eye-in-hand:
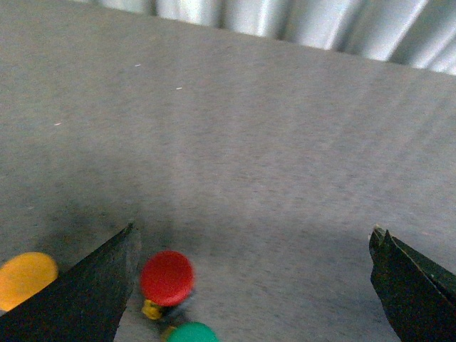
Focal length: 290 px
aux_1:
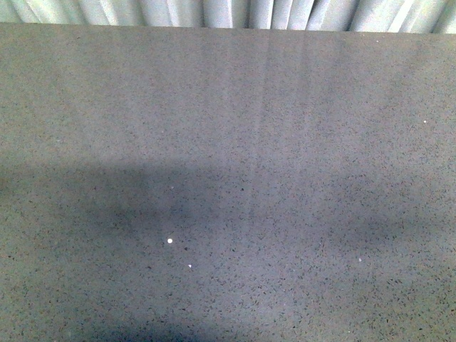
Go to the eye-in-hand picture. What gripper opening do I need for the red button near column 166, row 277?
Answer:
roughly 37 mm
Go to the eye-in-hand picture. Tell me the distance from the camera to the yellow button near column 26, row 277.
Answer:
roughly 186 mm
